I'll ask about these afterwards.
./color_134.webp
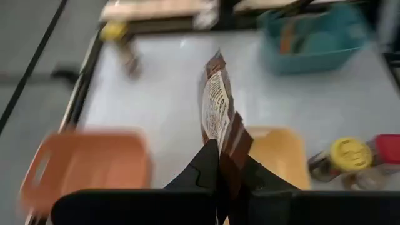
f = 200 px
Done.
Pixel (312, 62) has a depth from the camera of 17 inches.
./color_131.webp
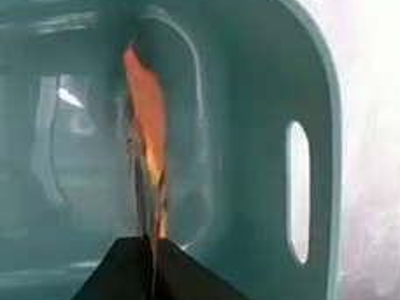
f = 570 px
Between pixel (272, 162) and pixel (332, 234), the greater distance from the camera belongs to pixel (272, 162).
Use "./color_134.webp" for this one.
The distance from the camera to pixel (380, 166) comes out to 13 inches.
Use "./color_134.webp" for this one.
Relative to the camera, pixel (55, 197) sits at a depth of 15 inches.
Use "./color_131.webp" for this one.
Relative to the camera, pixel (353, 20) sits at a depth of 9 inches.
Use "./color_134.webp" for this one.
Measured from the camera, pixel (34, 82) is 67 inches away.
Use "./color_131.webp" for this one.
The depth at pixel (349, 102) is 10 inches.
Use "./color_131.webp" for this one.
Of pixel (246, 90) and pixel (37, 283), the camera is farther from pixel (37, 283).
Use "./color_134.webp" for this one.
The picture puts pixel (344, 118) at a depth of 17 inches.
